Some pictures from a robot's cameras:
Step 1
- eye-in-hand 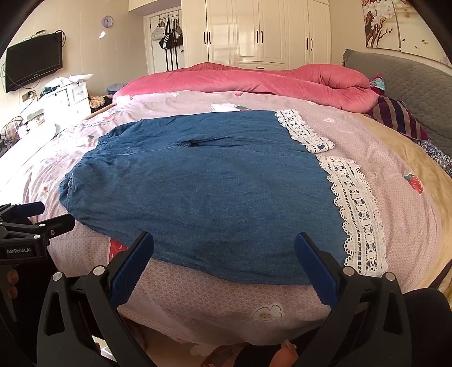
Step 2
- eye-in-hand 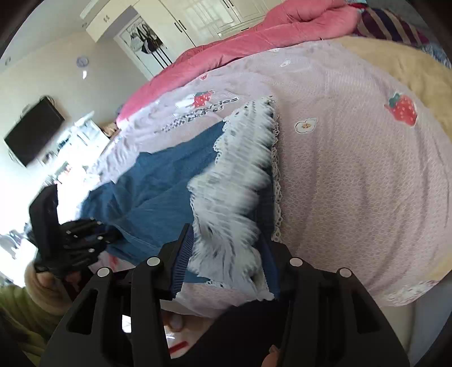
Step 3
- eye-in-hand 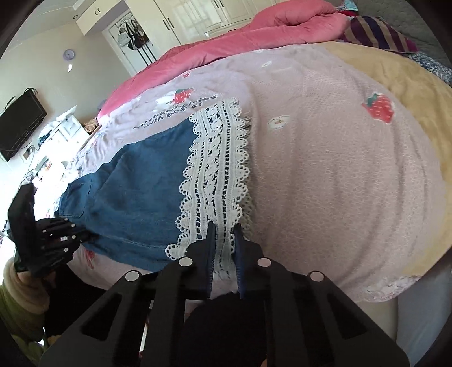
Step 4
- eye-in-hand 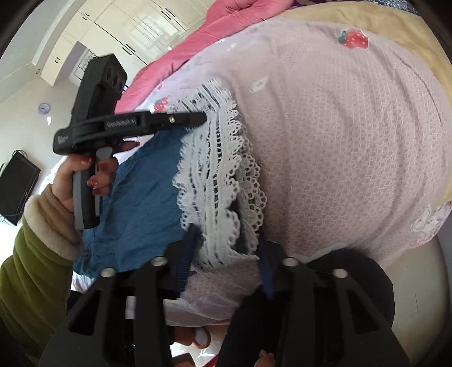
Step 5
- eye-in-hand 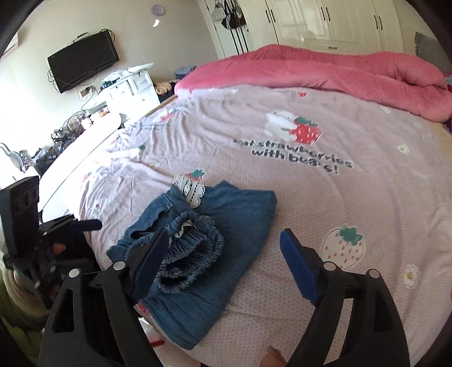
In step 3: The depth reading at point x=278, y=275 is 2.6 inches.
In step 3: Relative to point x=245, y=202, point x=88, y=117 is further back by 63.9 inches.
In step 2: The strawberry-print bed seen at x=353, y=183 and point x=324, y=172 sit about 1.2 inches from each other.
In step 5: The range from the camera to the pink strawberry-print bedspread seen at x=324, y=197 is 8.9 inches.
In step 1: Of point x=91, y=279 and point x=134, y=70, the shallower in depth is point x=91, y=279.
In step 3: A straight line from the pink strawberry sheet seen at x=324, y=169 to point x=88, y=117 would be 109.9 inches long.
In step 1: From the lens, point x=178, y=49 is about 96.8 inches away.
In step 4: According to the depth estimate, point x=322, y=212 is 3.7 inches from the camera.
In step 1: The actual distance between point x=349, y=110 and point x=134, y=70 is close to 129.3 inches.
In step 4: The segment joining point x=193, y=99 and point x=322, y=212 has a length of 6.7 inches.
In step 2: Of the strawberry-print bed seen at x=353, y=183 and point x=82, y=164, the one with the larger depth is point x=82, y=164.
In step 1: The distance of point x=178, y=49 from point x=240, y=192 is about 140.1 inches.
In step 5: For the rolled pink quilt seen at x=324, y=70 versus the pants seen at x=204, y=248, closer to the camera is the pants.
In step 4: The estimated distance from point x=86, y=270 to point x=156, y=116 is 12.5 inches.
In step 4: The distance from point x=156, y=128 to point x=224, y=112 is 2.5 inches.
